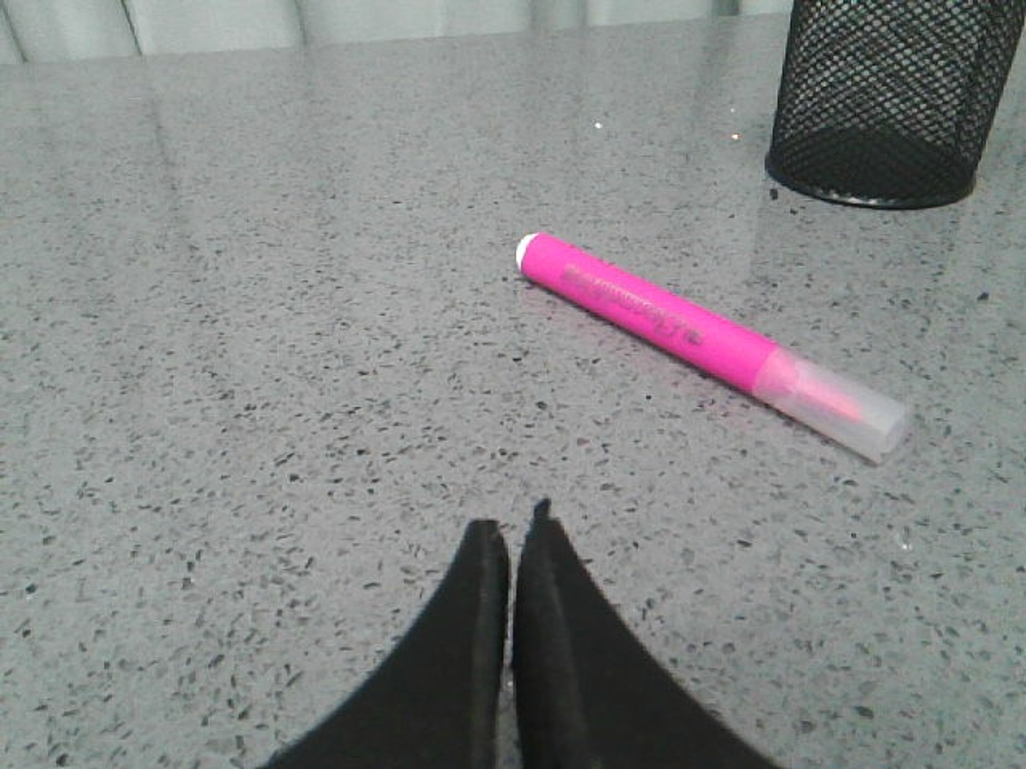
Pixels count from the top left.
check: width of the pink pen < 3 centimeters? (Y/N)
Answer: Y.
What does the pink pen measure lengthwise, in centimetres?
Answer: The length of the pink pen is about 12.5 centimeters.
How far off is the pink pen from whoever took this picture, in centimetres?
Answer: The distance from the camera to the pink pen comes out to 21.1 centimeters.
